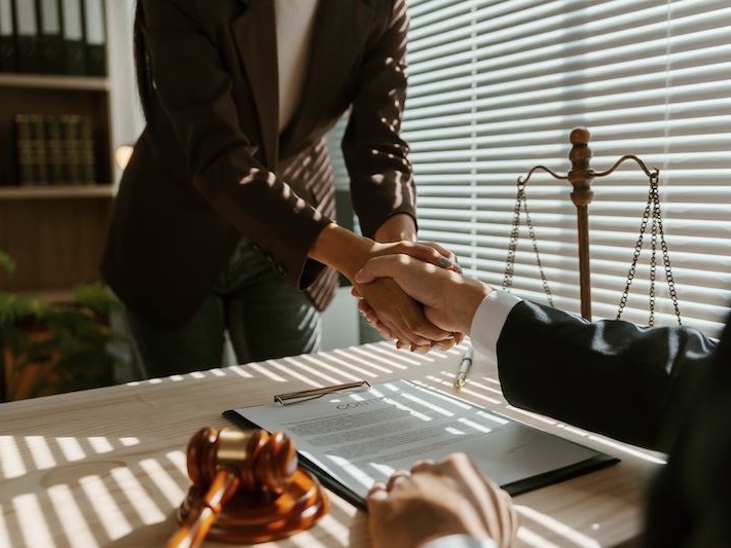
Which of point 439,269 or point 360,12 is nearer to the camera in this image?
point 439,269

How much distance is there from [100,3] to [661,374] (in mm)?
2817

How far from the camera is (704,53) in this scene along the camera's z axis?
4.24 feet

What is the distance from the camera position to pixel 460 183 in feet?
6.73

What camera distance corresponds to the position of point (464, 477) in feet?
1.80

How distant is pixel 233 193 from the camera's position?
1.16 meters

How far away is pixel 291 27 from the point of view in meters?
1.37

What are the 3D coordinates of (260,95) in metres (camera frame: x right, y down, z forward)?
(-0.20, -0.34, 1.32)

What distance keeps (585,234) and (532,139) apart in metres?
0.66

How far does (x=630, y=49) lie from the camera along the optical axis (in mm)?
1439

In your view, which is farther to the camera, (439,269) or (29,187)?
(29,187)

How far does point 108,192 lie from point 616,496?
2.71m

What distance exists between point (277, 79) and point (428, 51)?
973 mm

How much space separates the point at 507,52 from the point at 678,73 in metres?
0.52

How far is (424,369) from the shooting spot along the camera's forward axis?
1104mm

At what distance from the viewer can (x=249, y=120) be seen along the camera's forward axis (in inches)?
52.5

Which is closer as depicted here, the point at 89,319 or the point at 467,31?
the point at 467,31

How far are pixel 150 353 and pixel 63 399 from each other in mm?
504

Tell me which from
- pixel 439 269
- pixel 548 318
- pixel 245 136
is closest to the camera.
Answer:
pixel 548 318

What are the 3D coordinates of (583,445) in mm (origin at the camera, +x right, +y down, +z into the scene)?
(233, 184, 748)

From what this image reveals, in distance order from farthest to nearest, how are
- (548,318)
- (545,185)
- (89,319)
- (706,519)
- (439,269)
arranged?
(89,319) → (545,185) → (439,269) → (548,318) → (706,519)

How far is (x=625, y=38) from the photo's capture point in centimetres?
144

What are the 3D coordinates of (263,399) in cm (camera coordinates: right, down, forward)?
(-14, 17, 94)
